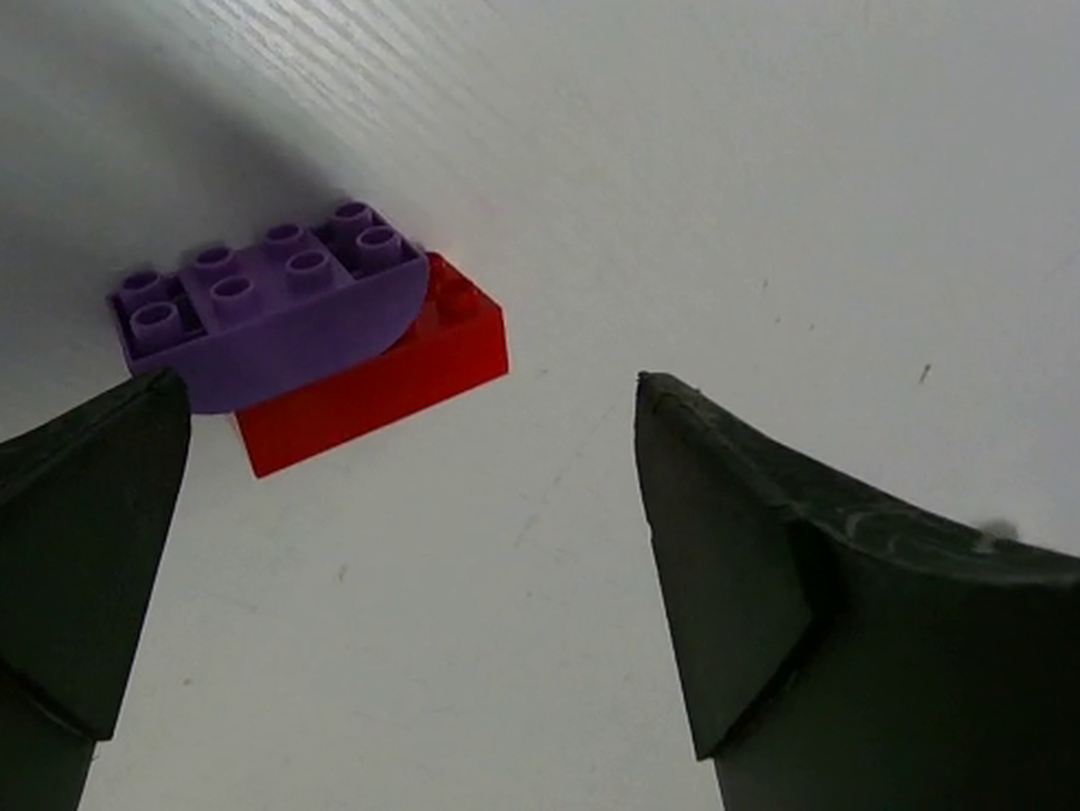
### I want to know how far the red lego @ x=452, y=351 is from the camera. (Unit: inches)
7.7

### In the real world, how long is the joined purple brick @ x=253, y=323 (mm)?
64

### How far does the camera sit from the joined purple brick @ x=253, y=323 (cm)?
17.1

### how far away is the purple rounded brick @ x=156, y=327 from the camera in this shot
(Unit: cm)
16.7

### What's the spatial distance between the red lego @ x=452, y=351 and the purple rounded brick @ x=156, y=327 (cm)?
6.5

